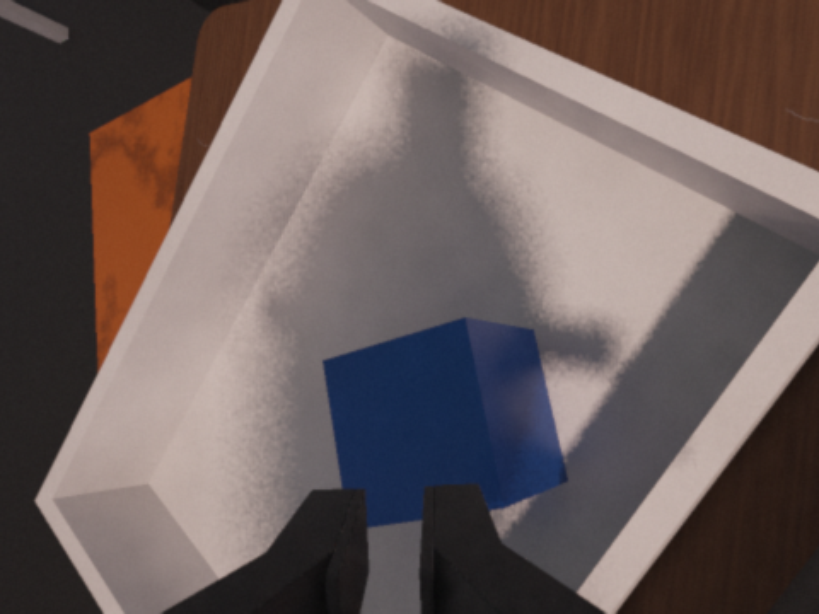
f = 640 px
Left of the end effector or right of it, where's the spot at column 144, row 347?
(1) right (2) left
(2)
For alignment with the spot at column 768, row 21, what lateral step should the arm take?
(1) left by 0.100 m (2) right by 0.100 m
(2)
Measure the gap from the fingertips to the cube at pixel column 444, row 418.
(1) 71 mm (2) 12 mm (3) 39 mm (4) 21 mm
(3)
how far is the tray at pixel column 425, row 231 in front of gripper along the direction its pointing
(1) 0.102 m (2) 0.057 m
(1)
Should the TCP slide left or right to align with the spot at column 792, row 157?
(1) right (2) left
(1)
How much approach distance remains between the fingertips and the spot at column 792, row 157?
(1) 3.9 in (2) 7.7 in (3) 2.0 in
(3)
